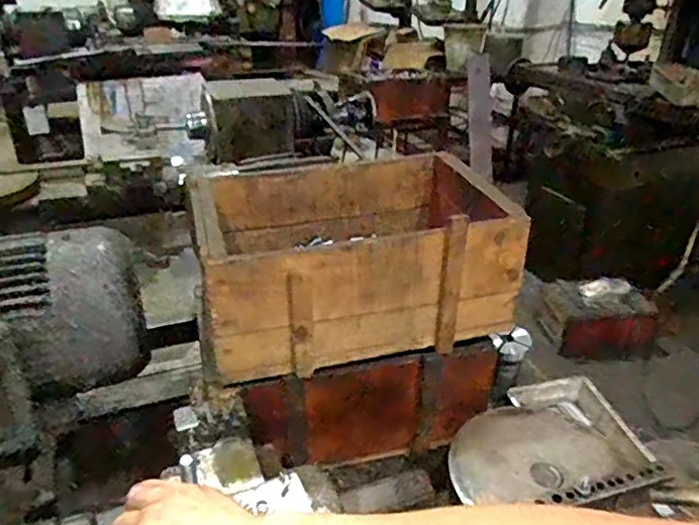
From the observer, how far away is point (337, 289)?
2.029 ft

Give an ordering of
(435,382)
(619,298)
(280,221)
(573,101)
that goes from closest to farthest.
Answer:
1. (435,382)
2. (280,221)
3. (619,298)
4. (573,101)

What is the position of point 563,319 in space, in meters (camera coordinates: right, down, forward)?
(0.835, 0.223, 2.314)

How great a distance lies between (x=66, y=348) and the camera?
0.643 meters

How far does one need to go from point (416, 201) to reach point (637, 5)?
1.972m

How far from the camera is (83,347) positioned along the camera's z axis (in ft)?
2.140

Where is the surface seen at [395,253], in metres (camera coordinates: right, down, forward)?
(0.048, -0.009, 0.621)

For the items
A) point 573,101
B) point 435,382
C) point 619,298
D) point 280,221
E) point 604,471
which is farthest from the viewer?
point 573,101

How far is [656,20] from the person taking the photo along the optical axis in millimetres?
2358

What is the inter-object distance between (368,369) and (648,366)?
6.328 ft

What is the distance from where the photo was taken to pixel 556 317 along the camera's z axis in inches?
91.25

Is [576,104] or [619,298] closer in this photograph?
[619,298]

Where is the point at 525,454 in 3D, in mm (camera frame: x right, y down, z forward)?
(182, 199, 613)

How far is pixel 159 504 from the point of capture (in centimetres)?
37.6

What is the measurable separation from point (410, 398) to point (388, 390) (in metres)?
0.034

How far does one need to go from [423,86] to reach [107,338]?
6.815 ft

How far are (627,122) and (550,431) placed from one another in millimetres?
1958

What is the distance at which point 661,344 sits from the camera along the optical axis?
7.478ft

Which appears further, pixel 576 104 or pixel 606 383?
pixel 576 104

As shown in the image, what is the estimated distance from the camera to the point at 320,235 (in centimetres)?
84.0

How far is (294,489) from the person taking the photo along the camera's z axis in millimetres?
497

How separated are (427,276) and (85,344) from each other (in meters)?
0.384

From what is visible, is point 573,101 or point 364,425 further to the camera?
point 573,101
